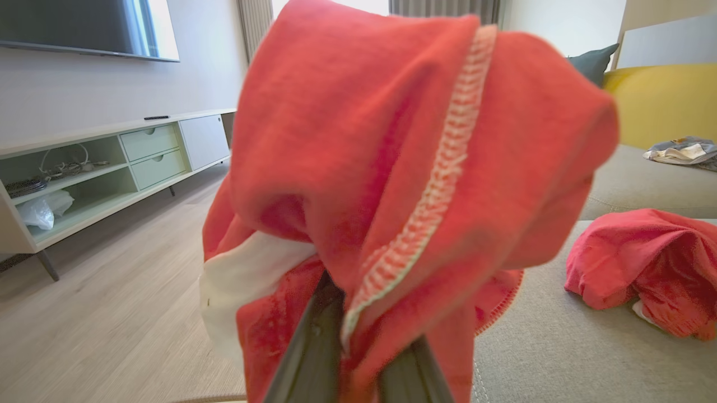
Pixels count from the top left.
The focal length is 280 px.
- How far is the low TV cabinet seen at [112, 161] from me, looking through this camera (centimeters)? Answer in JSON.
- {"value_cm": 128.4}
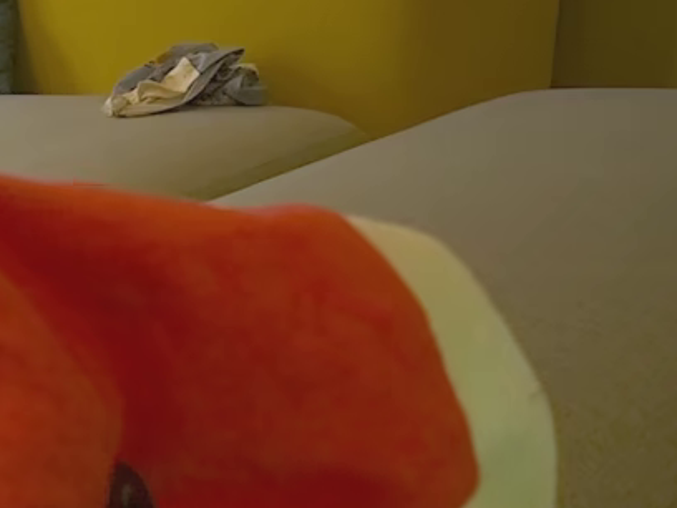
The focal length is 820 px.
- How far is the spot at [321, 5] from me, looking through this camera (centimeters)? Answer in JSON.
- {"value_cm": 118.2}
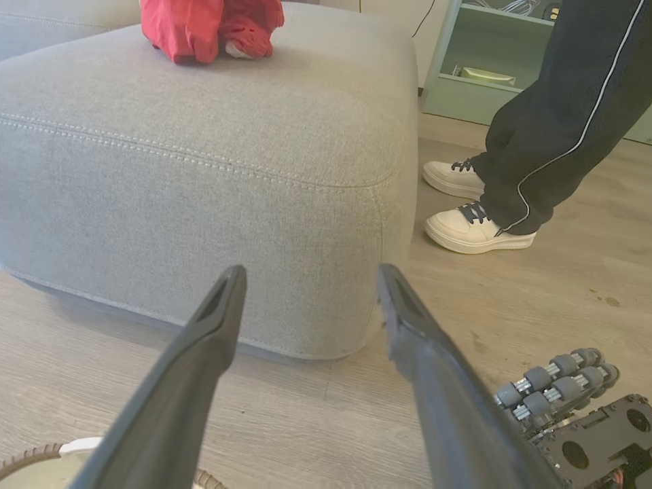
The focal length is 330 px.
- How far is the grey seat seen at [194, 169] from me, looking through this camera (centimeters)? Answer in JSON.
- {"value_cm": 28.9}
